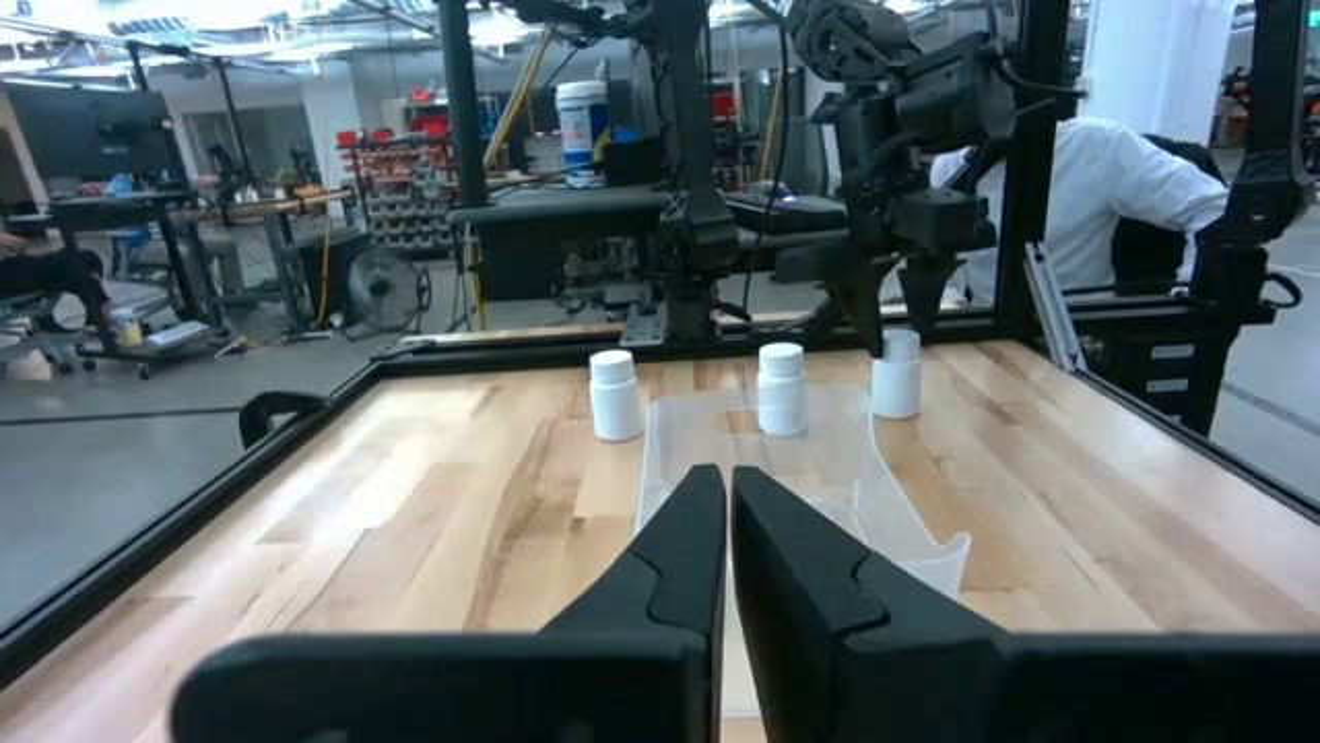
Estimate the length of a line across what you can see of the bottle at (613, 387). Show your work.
Physical span ≈ 7.6 cm
Edges: (609, 352), (620, 440)
Span in the image = √((620 - 609)² + (440 - 352)²) = 89 px
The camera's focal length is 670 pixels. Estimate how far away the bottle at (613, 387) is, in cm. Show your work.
Depth = focal length × physical span / span in the image = 670 × 7.6 / 89 = 57.2 cm
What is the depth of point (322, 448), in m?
0.596
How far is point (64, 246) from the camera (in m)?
3.066
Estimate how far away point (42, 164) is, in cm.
291.2
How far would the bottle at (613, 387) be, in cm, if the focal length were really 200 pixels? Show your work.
Depth = focal length × physical span / span in the image = 200 × 7.6 / 89 = 17.1 cm
